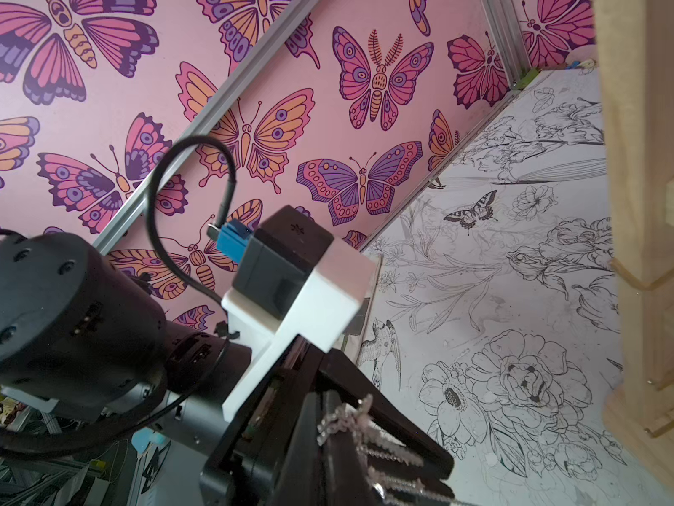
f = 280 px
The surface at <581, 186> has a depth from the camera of 41.2cm.
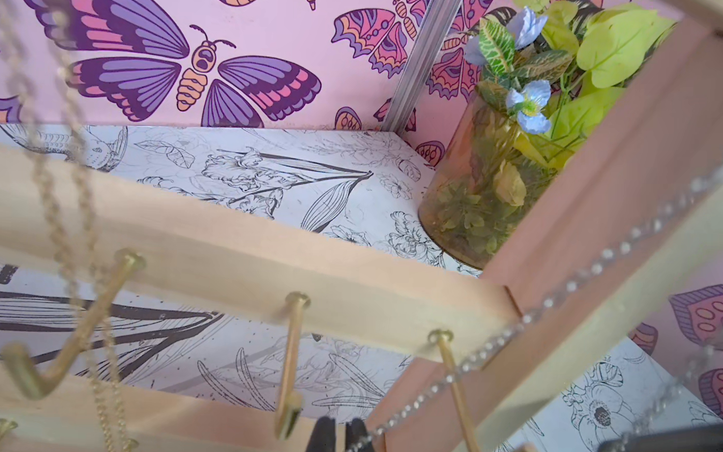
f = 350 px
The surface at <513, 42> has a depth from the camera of 31.7cm.
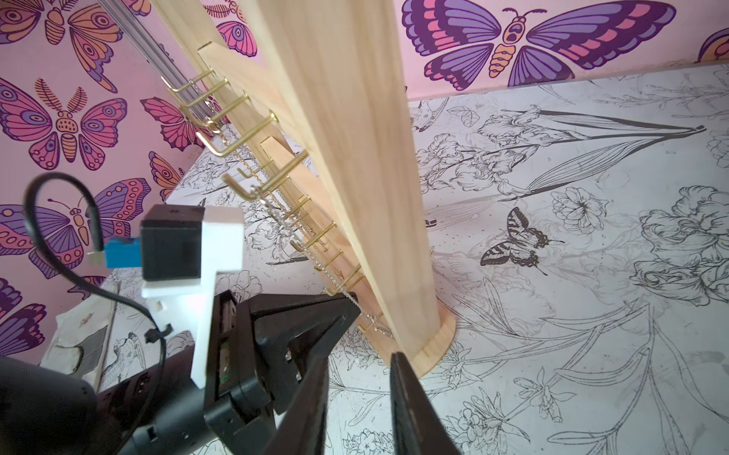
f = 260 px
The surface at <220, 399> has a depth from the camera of 14.2cm.
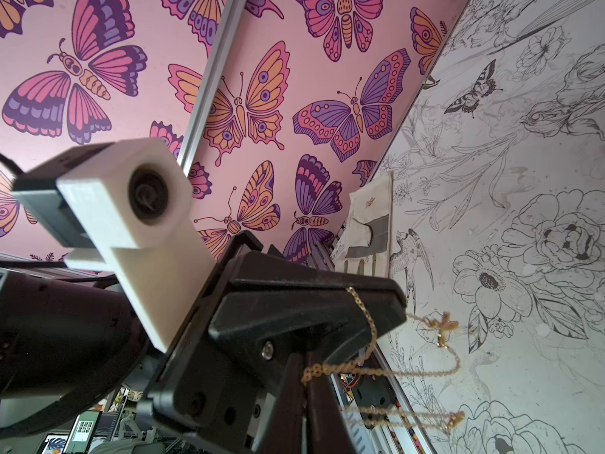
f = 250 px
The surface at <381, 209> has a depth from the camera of 52.4cm.
